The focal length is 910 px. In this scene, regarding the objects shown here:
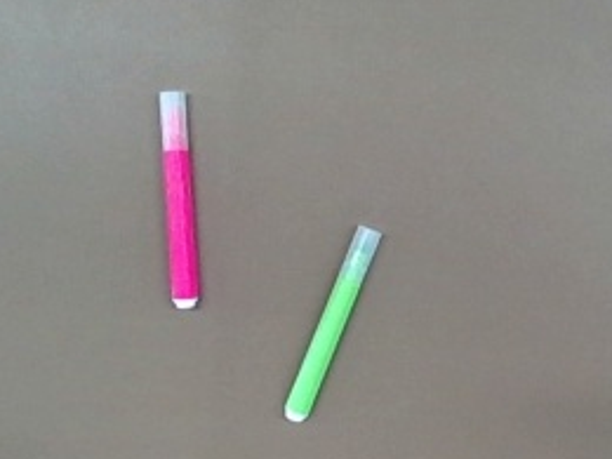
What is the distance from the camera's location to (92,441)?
23.27 inches

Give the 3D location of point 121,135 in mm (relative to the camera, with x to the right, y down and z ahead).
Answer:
(-113, -57, 579)

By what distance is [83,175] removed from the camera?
0.581 metres

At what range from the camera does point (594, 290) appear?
0.574 m

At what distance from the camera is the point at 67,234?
584mm

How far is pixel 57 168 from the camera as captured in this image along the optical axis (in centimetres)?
58.1

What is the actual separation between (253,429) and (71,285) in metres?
0.147

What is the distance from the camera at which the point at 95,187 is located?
1.908 feet

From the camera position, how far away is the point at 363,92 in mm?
571

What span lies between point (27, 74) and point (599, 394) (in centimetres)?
41.3

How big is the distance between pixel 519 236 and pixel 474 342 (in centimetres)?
7.3

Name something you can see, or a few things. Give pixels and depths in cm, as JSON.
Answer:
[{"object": "green pen", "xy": [333, 326], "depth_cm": 57.4}, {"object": "magenta-pink pen", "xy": [180, 201], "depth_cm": 57.1}]

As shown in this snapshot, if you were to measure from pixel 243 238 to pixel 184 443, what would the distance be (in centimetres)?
13.9

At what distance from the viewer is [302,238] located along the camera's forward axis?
1.900 feet

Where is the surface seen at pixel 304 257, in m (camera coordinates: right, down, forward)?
(0.000, 0.019, 0.580)
